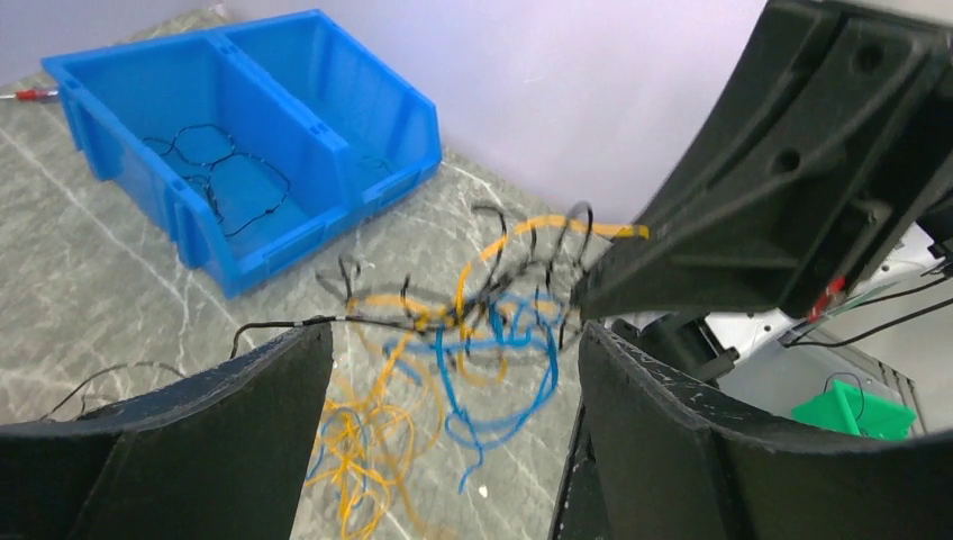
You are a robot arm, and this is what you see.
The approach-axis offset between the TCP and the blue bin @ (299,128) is 33.4cm.
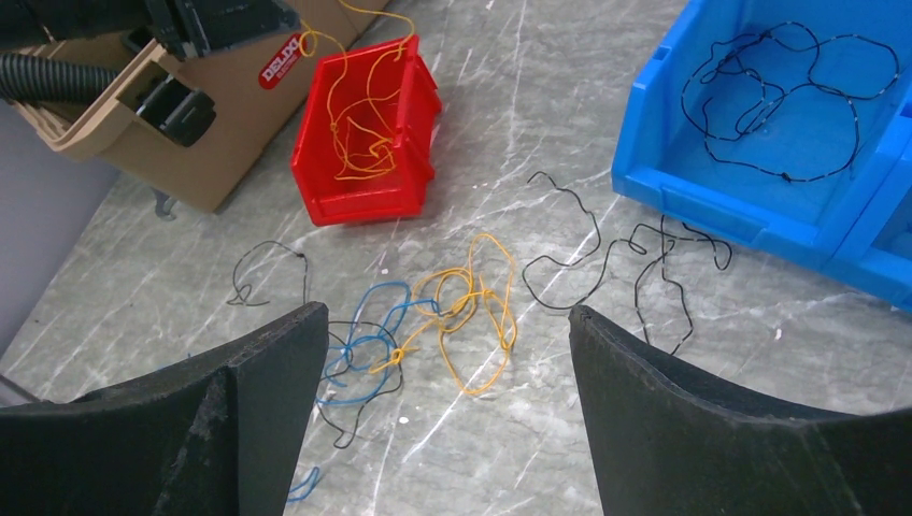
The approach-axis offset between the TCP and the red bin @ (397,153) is 25.6cm.
